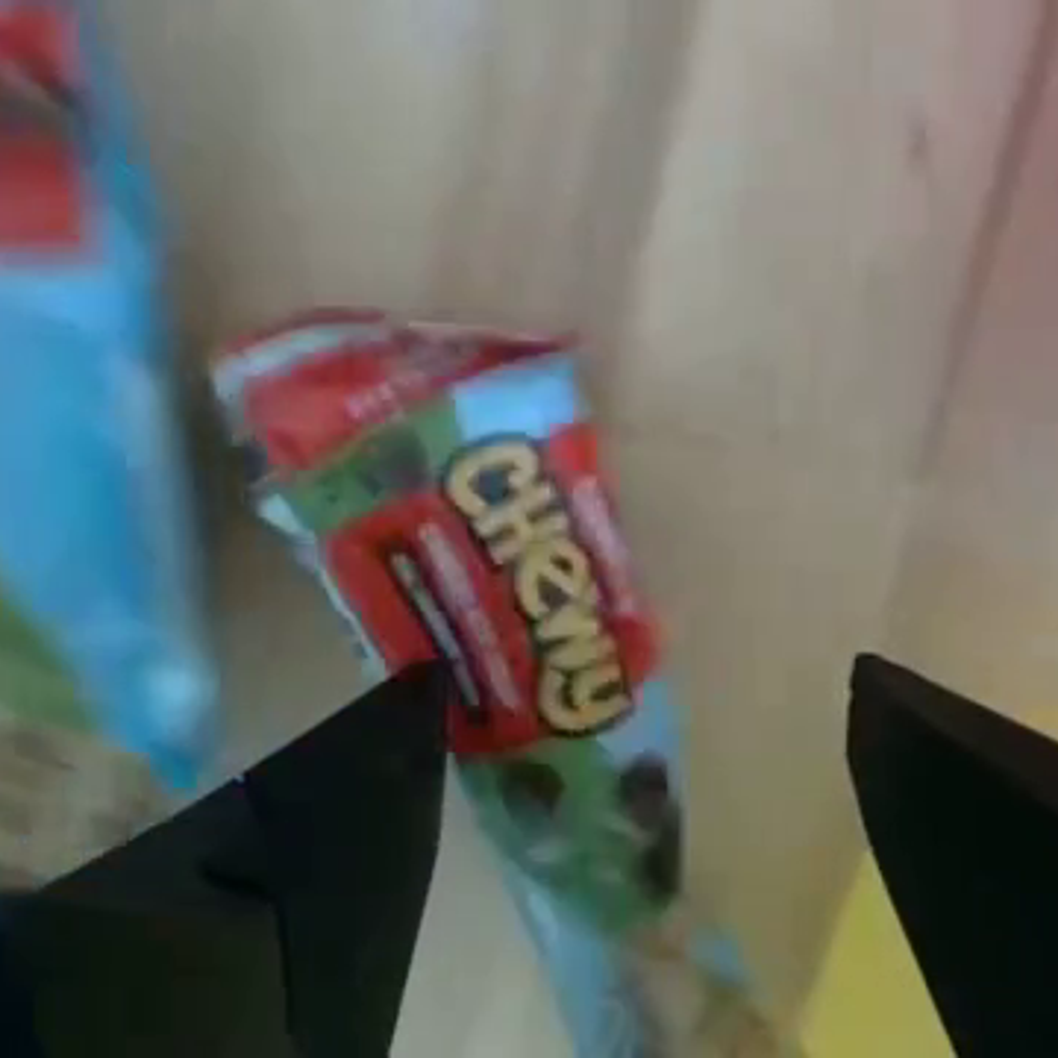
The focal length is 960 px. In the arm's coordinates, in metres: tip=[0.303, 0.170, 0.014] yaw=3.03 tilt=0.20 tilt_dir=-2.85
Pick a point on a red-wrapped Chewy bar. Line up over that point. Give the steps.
Red-wrapped Chewy bar: pixel (506, 630)
Spot straight below the gripper: (645, 695)
Offset right in the picture ~ -0.016 m
Offset up in the picture ~ 0.010 m
Picture right, in the arm's axes = (cos(yaw), sin(yaw)) = (cos(3.03), sin(3.03)) = (-0.994, 0.111)
Picture up, in the arm's axes = (-sin(yaw), cos(yaw)) = (-0.111, -0.994)
Move = offset right * picture right + offset up * picture up = -0.016 * (-0.994, 0.111) + 0.010 * (-0.111, -0.994) = (0.015, -0.012) m
New position = tip + move = (0.303, 0.170) + (0.015, -0.012) = (0.318, 0.158) m
Length of the move = sqrt(0.015**2 + (-0.012)**2) = 0.019 m
Lined up to begin with (within 0.02 m)? 0.019 < 0.02, so yes
